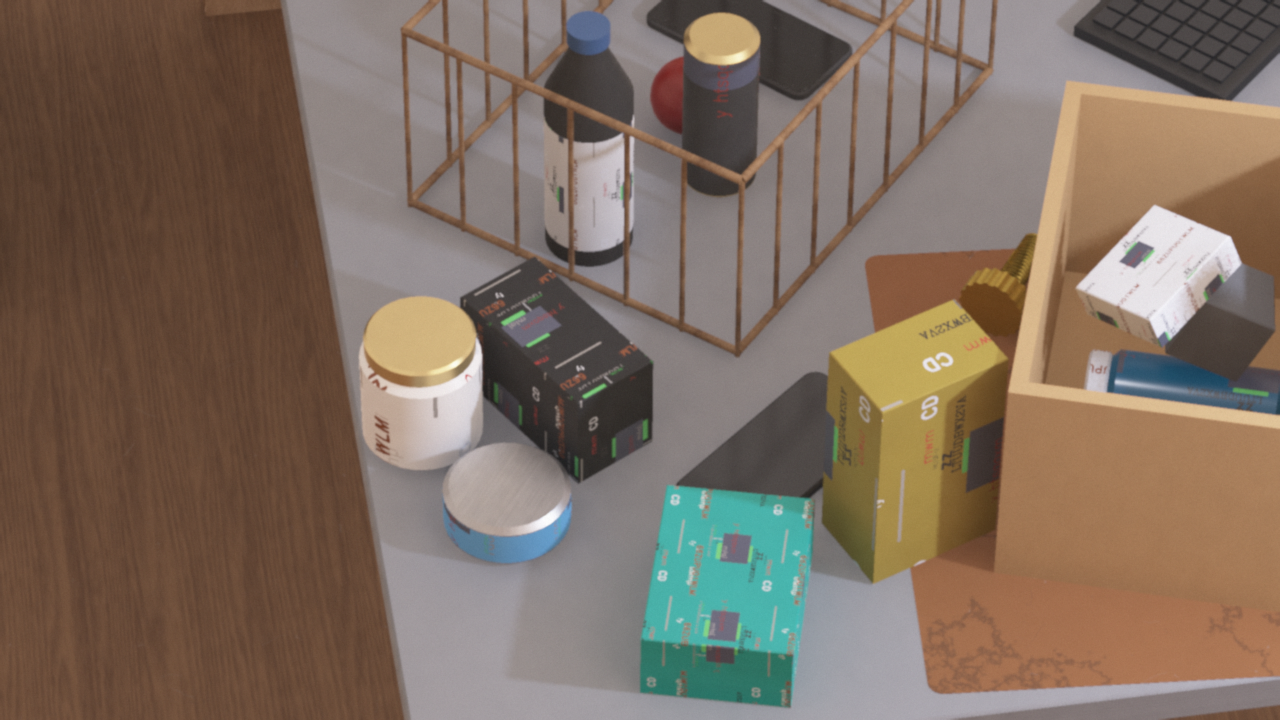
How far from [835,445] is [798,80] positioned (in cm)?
44.8

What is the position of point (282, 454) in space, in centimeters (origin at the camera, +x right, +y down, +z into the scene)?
(-31.5, 8.3, 456.4)

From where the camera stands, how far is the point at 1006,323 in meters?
3.550

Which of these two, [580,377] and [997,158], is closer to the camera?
[580,377]

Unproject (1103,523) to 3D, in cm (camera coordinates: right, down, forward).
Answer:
(30.1, 10.6, 335.8)

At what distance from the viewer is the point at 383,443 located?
136.19 inches

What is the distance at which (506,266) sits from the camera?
3.612 m

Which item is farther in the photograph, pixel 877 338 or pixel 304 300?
pixel 304 300

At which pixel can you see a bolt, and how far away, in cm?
[1000, 291], 353.3 cm

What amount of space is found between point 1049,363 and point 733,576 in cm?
33.2

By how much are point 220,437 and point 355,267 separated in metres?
0.993

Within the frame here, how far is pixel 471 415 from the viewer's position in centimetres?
345.5

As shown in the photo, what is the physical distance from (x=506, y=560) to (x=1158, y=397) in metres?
0.446

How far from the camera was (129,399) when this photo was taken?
4611 millimetres

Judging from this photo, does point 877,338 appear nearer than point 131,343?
Yes

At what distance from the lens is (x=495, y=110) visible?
3.715 meters

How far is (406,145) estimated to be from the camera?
3611 millimetres

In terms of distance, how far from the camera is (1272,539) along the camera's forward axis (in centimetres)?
334.0

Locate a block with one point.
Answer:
(1229, 325)
